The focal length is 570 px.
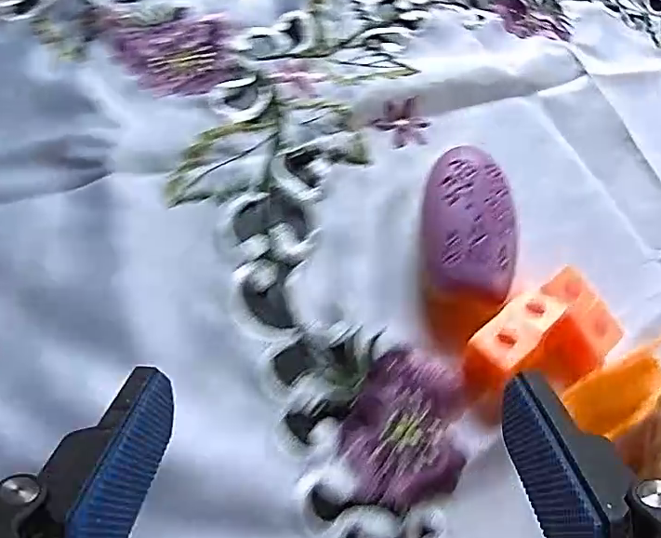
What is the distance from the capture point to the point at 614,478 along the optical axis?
0.079m

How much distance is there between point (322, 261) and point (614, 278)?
0.135 metres

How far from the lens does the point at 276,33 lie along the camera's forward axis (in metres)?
0.281

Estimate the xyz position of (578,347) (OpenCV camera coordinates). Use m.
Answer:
(0.095, 0.031, 0.204)

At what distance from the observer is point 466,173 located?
8.94 inches

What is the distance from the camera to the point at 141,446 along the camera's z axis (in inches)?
3.90

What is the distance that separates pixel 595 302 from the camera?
21.3 centimetres

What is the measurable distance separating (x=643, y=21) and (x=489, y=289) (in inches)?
12.30

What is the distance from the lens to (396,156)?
0.838ft

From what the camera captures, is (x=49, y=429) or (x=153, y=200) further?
(x=153, y=200)

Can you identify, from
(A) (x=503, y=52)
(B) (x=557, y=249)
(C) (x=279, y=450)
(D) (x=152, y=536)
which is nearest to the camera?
(D) (x=152, y=536)

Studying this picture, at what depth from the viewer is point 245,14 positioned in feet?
0.939

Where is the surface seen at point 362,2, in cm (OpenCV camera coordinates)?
(1.8, -15.4, 30.7)

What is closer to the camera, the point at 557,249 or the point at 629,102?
the point at 557,249

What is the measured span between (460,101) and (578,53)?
11.3 cm

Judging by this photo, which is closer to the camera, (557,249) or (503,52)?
(557,249)

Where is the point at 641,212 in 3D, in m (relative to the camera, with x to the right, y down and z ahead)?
(0.161, -0.027, 0.265)

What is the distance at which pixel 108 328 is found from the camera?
0.630 ft

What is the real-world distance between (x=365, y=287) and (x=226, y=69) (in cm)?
13.0

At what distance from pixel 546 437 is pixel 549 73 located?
0.271 meters

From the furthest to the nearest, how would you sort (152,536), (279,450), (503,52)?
1. (503,52)
2. (279,450)
3. (152,536)

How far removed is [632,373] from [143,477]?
0.176 metres

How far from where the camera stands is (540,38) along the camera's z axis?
1.056ft
